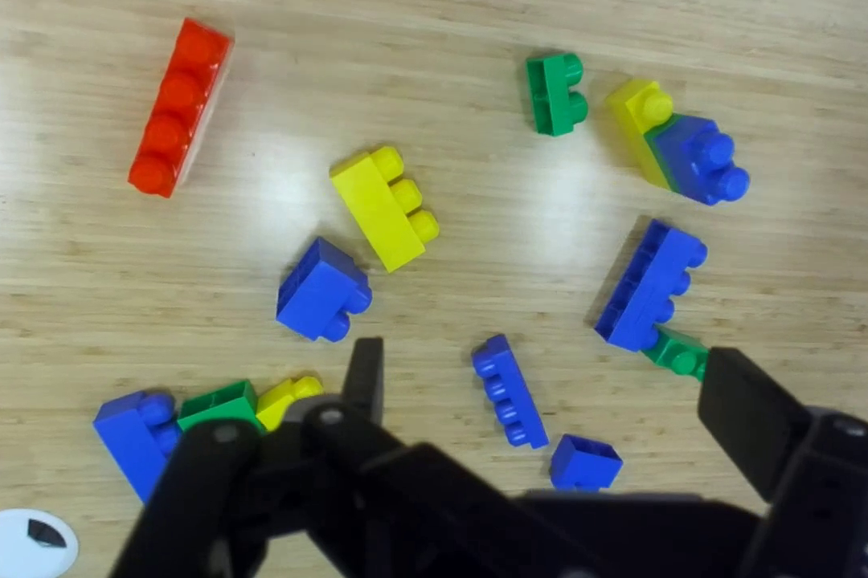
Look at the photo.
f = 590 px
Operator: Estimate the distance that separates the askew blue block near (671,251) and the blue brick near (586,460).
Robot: Approx. 245mm
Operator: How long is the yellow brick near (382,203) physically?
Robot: Approx. 97mm
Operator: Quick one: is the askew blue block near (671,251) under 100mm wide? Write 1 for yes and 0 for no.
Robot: 1
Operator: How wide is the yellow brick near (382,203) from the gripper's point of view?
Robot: Approx. 57mm
